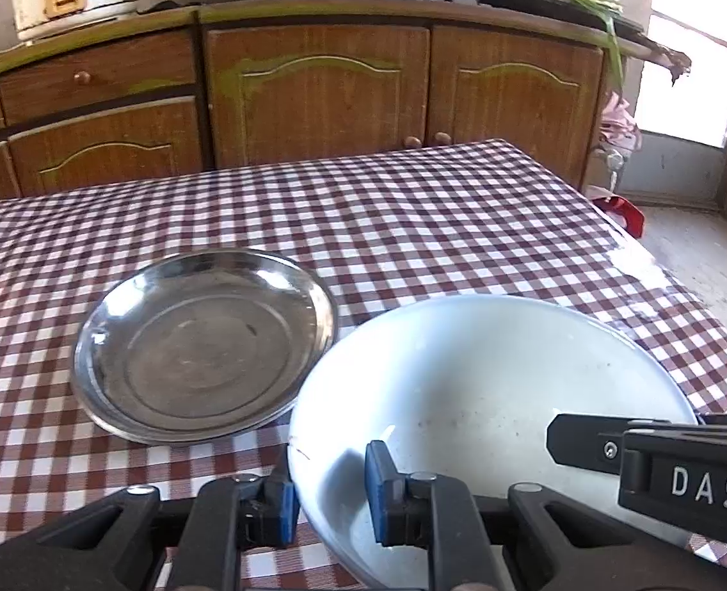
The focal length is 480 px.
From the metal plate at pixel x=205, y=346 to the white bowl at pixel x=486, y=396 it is 26.4 centimeters.
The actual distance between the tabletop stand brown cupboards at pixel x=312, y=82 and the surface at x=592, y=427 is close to 75.9 centimeters.
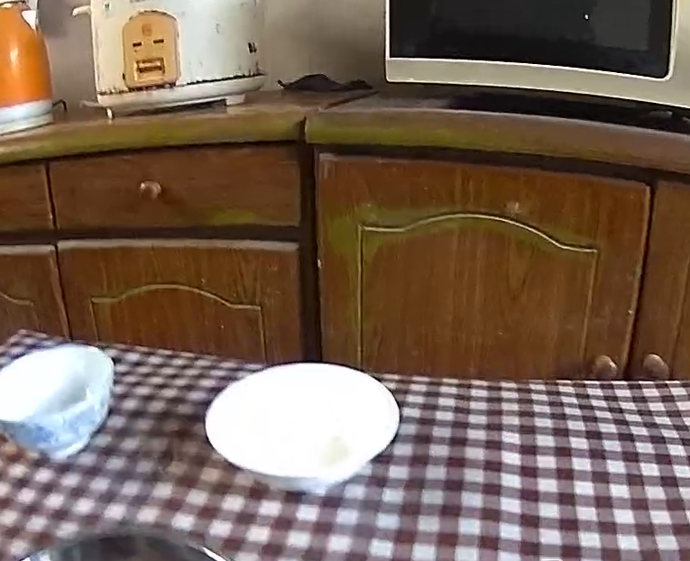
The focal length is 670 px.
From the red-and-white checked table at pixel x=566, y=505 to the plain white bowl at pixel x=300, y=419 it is 23.6 centimeters.
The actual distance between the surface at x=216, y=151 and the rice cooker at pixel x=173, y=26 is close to 23.3 centimeters.
